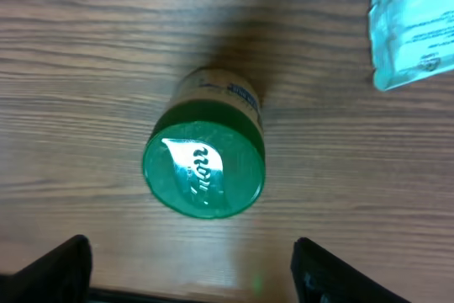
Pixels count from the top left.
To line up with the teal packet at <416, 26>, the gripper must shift right.
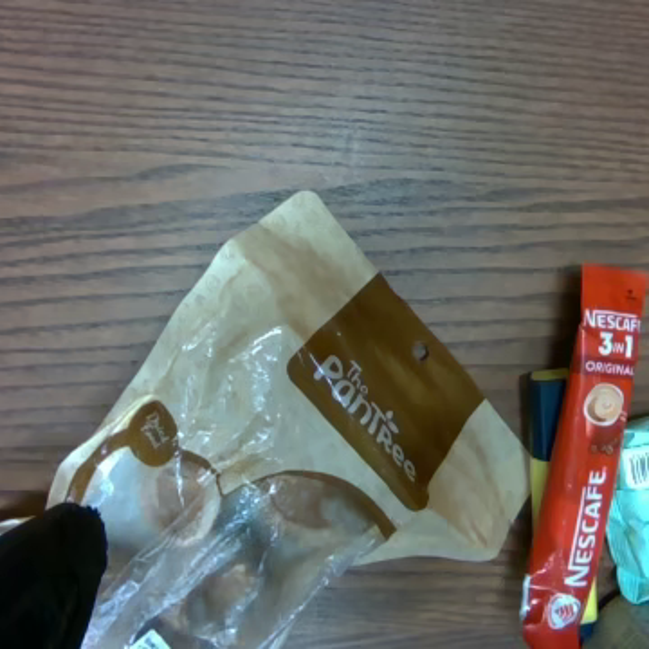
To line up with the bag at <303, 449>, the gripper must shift left.
